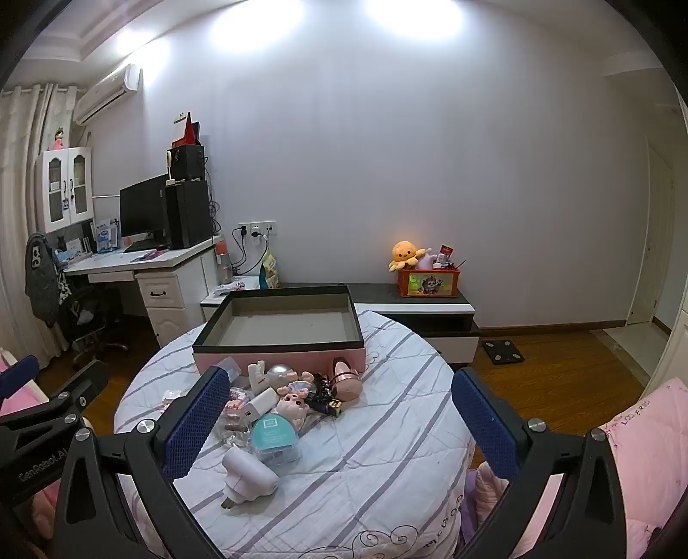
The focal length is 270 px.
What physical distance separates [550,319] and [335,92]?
223.3 cm

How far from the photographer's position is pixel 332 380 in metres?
0.355

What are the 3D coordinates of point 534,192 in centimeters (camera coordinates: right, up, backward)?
(128.9, 67.5, -129.8)

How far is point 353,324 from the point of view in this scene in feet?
1.634

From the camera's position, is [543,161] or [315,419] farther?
[543,161]

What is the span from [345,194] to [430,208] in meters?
0.504

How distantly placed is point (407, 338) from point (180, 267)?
1.146 metres

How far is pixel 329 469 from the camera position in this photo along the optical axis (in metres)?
0.249

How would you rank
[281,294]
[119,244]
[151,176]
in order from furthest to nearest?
[119,244], [151,176], [281,294]

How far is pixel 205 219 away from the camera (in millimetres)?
1399

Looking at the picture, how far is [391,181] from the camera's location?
4.547 ft

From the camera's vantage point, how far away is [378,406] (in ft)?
1.122

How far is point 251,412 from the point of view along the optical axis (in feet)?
0.972

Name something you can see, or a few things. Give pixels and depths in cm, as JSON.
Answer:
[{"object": "toy bin", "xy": [430, 282], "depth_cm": 137.4}, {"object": "striped cloth", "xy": [387, 452], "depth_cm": 26.8}, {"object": "rose-gold bottle", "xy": [346, 379], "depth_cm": 34.7}, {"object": "teal case", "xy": [275, 437], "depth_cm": 25.6}, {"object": "white plug adapter", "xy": [250, 475], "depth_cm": 20.3}]

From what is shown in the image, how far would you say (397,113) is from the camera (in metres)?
1.221

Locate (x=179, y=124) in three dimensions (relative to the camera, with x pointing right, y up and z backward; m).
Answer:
(-0.902, 0.967, -1.071)

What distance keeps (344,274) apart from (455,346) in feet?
2.554

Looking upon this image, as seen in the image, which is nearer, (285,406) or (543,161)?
(285,406)
